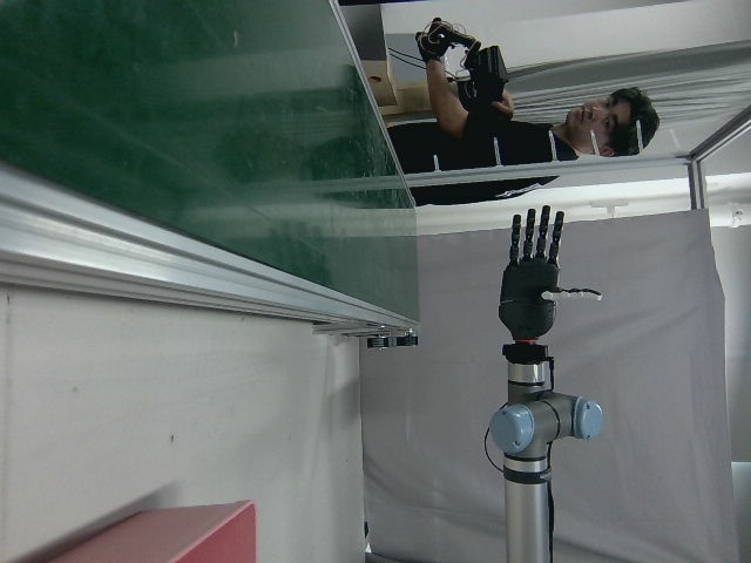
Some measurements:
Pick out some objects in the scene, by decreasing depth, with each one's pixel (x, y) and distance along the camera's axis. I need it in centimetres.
1. gray curtain: [725, 67], 224.5 cm
2. gray curtain: [655, 485], 135.8 cm
3. pink box: [221, 533], 49.6 cm

